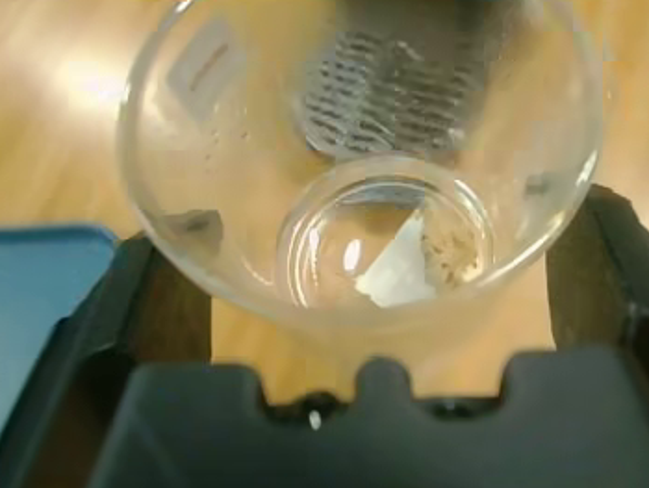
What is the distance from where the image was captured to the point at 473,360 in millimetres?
209

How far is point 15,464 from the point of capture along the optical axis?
0.067 metres

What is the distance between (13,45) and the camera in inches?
14.77

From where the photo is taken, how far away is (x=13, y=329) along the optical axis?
0.290 meters

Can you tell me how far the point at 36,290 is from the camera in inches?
11.62

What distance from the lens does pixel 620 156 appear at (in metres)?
0.229

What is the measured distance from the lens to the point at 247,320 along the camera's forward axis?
9.91 inches

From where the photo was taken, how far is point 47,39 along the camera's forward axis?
36.7 centimetres

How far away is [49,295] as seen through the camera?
29.1 cm
